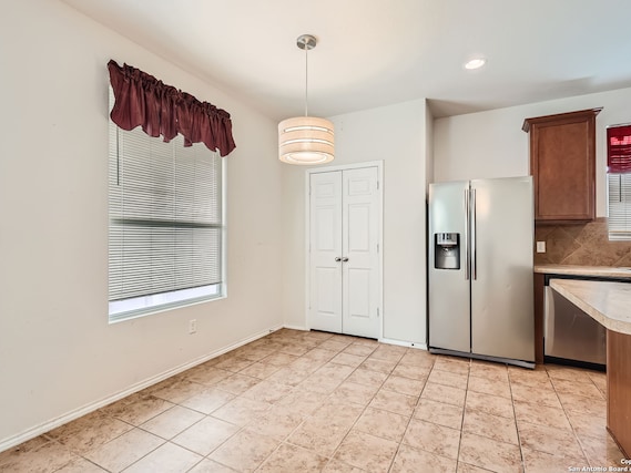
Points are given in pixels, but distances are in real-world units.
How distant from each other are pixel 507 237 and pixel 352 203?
66.3 inches

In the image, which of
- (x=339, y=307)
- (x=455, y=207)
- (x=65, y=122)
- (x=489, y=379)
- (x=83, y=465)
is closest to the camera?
(x=83, y=465)

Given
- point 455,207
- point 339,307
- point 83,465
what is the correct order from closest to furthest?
point 83,465 < point 455,207 < point 339,307

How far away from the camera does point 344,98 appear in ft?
11.4

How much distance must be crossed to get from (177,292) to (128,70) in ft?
6.05

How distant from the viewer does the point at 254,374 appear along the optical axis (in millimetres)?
2802

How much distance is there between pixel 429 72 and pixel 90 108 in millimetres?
2784

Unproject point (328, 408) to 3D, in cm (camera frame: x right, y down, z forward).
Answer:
(9, 121, 225)

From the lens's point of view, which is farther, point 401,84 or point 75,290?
point 401,84

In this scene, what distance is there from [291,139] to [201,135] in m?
1.21

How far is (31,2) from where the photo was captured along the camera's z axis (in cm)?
194

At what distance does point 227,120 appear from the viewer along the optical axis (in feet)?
10.8

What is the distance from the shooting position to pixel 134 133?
2.50 meters

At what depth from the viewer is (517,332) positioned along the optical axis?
2.99 metres

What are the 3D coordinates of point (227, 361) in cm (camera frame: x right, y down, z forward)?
(-85, 122, 311)

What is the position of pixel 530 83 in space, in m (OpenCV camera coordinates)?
(2.12, -1.51, 3.13)

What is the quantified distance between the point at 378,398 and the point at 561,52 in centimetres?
313

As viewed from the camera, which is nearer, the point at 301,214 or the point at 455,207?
the point at 455,207

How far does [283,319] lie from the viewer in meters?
4.35

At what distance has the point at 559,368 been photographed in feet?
9.62

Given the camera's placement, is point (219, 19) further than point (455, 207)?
No

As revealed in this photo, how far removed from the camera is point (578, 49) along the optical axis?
2544 mm

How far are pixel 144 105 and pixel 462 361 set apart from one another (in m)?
3.61
